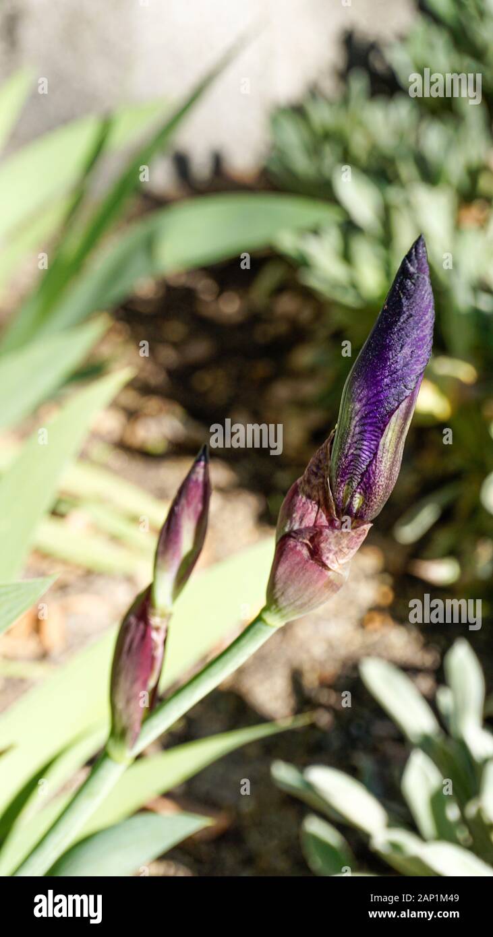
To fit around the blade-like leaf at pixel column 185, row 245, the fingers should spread 3.2 cm.
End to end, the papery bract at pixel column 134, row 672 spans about 4.2 cm.
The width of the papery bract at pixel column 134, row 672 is 1.2 cm.
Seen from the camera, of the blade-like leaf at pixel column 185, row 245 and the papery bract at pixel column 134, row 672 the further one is the blade-like leaf.
